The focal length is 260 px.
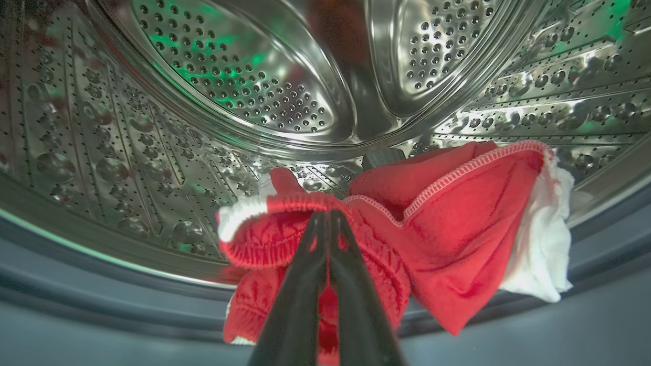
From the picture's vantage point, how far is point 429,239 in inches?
4.80

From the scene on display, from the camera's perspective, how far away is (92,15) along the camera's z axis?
280 mm

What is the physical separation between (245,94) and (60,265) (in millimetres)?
301

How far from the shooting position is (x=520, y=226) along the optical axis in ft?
0.370

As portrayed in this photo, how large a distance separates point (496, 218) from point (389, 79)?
268mm

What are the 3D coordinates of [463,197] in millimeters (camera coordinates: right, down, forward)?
(67, 7, 122)

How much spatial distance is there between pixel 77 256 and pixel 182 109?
0.878 ft

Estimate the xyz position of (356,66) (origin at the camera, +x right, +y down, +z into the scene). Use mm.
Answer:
(40, -148, 330)

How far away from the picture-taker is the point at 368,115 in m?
0.369

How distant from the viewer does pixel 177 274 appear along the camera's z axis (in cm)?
14.1

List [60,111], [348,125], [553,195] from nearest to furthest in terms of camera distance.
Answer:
1. [553,195]
2. [60,111]
3. [348,125]

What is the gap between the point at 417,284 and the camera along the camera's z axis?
114mm

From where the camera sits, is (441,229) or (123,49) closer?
(441,229)

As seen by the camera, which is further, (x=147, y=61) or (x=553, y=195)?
(x=147, y=61)

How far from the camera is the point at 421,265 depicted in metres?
0.114

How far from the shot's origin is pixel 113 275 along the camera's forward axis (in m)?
0.127

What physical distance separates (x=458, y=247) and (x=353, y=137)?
288 millimetres
